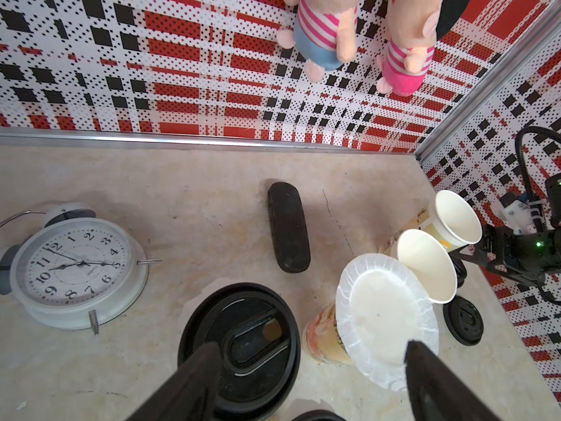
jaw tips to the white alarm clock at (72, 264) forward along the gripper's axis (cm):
15.6
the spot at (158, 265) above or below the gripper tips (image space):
above
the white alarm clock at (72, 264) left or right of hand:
left
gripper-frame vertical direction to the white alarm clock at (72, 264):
down
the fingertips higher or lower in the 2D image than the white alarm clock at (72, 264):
lower
